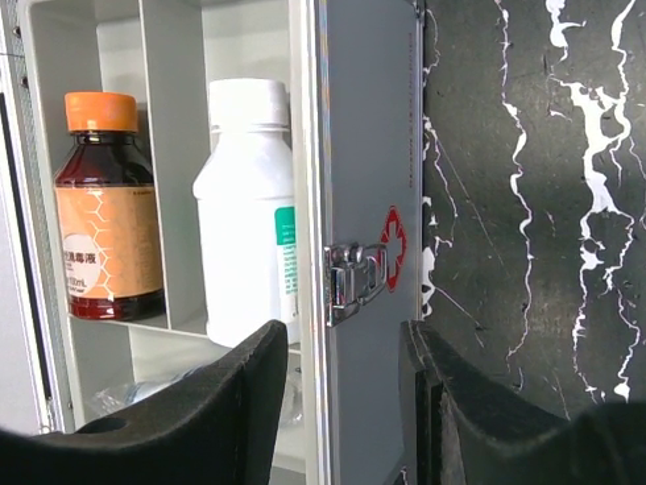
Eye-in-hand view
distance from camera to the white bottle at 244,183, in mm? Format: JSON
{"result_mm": 184}
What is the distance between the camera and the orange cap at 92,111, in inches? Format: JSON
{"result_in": 8.6}
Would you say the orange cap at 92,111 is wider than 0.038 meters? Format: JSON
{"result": false}
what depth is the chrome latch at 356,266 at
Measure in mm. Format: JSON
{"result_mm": 196}
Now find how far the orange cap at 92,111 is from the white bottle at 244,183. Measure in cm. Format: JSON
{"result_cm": 8.8}
